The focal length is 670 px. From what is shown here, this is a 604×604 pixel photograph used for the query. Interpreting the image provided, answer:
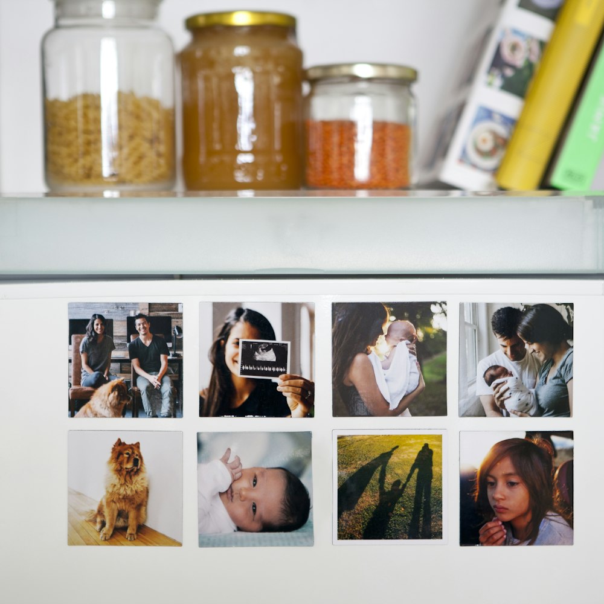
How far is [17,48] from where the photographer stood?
86 centimetres

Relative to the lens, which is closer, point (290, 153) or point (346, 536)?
point (346, 536)

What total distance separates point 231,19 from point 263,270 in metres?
0.30

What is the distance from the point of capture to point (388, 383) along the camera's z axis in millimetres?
507

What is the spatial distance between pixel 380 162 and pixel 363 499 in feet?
1.10

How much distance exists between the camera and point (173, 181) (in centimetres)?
71

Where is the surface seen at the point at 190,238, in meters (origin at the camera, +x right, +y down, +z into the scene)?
(-0.09, -0.05, 0.53)

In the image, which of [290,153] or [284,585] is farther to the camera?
[290,153]

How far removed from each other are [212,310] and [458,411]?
0.66 ft

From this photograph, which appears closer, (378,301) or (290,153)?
(378,301)

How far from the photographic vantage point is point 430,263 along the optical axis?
1.73 ft

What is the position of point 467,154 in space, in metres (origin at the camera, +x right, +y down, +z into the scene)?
(0.18, -0.16, 0.70)

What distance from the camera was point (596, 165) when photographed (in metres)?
0.68

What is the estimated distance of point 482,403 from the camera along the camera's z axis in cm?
51

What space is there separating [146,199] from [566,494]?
40 centimetres

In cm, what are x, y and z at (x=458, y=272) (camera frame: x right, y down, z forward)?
(12, -2, 53)

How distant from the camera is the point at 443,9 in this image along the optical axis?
865mm

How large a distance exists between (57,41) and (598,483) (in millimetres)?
660

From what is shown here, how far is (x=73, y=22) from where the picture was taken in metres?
0.70

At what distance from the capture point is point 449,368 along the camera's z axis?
0.51 meters

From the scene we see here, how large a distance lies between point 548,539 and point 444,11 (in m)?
0.66
